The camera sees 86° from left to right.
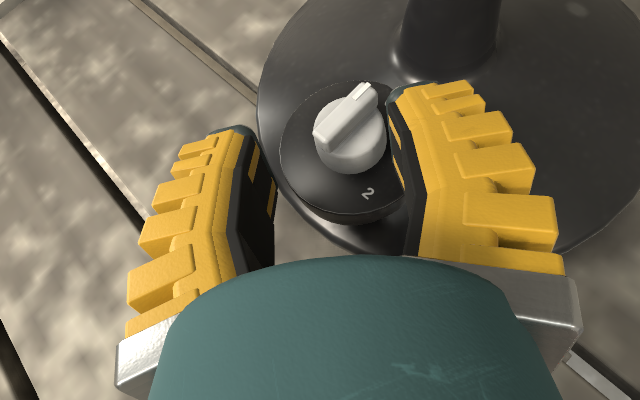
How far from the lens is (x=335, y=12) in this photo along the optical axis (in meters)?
0.202

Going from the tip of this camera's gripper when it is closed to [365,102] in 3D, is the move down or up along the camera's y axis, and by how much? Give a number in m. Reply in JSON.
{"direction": "up", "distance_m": 0.025}

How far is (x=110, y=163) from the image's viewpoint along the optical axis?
0.747 ft

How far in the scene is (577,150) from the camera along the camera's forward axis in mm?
150

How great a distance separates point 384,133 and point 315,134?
0.031m

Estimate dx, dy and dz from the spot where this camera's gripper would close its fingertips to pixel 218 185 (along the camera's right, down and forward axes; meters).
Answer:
(-0.031, 0.009, -0.023)

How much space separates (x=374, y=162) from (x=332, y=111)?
0.030 m

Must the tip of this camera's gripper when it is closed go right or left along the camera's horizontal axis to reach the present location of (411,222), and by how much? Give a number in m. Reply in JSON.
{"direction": "right", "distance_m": 0.017}

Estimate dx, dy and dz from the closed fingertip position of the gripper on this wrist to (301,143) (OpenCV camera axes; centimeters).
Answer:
(-1.1, -1.4, 4.5)

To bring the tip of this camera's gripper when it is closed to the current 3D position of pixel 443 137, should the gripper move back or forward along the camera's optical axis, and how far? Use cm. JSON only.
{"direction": "back", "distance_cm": 3.2}

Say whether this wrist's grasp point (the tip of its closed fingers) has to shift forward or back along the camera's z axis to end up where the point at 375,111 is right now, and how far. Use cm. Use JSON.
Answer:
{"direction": "forward", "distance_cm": 2.5}

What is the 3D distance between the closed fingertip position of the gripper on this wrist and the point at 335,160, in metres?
0.026

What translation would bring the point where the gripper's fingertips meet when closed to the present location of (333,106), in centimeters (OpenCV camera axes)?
(0.3, -2.7, 3.0)

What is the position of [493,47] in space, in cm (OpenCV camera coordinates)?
(7.6, -6.7, 15.0)

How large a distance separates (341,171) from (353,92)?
0.034m

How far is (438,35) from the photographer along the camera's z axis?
13.6cm

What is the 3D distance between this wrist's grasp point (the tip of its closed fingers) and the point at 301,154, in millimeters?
45

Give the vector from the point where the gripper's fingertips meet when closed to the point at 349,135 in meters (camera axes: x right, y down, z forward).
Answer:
(0.010, -0.013, 0.024)

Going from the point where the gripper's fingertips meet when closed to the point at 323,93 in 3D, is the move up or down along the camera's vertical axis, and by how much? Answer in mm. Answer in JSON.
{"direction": "up", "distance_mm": 40}

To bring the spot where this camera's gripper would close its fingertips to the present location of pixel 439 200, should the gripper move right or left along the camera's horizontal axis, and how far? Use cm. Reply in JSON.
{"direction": "right", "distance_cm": 2.3}
